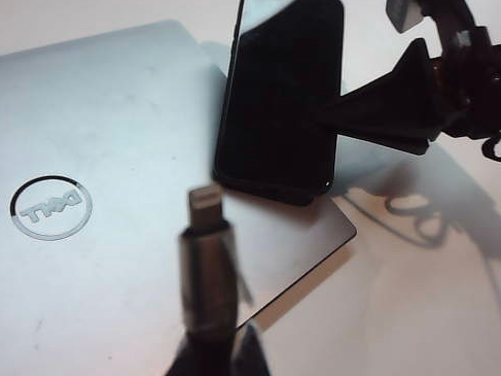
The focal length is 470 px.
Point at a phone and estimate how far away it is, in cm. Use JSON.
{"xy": [281, 91], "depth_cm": 33.0}
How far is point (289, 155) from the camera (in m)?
0.314
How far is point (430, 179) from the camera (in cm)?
41.7
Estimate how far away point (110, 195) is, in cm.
27.5
